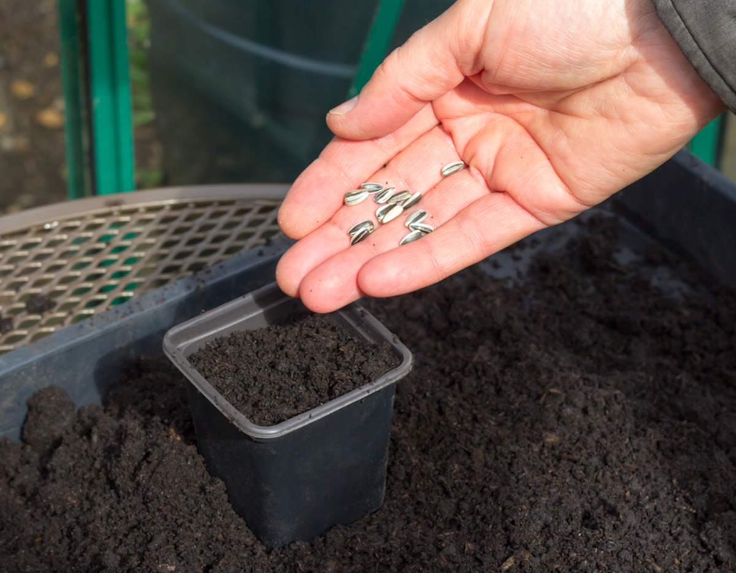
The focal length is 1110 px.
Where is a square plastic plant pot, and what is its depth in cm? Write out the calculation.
Location: (298, 447)
Edges: (216, 308), (349, 522)
Apparent span = sqrt((349 - 216)**2 + (522 - 308)**2) = 252 px
Actual span ~ 10.5 cm
Depth = focal length * actual span / apparent span = 1110 * 10.5 / 252 = 46.2 cm
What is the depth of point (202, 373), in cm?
45.3
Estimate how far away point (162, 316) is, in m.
0.54
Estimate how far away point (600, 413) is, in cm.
52.8
